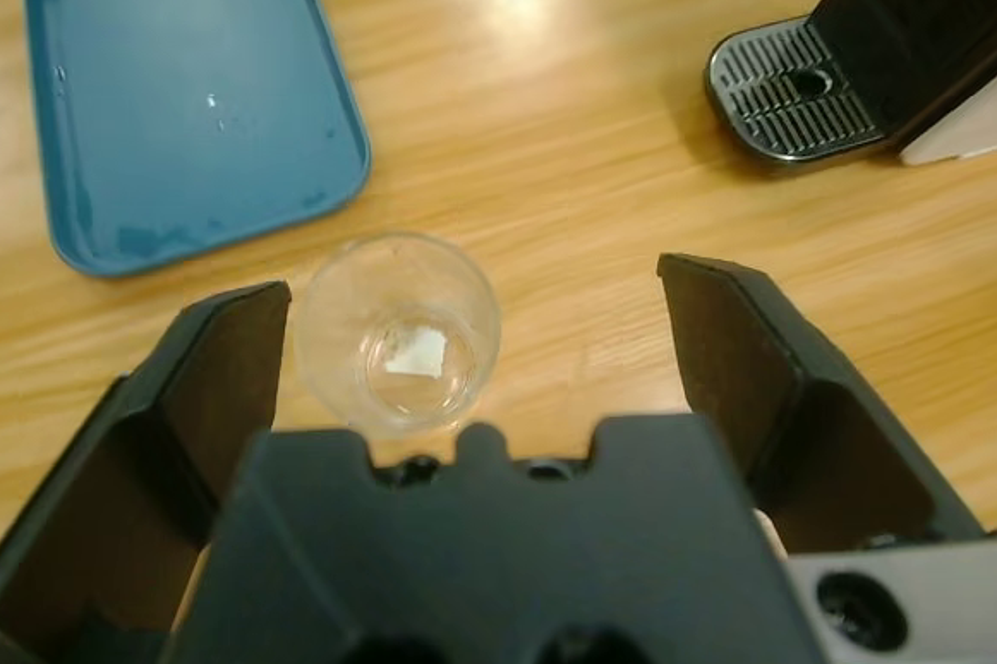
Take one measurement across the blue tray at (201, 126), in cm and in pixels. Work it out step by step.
True size ≈ 17.0 cm
Edges: (38, 128), (330, 38)
Size in pixels = √((330 - 38)² + (128 - 38)²) = 306 px
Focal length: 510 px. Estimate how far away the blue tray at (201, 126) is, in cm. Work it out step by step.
Depth = focal length · true size / size in pixels = 510 · 17.0 / 306 = 28.3 cm
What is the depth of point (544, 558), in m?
0.045
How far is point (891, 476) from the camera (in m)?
0.064
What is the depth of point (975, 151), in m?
0.284
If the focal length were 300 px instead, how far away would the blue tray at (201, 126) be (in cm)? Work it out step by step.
Depth = focal length · true size / size in pixels = 300 · 17.0 / 306 = 16.7 cm
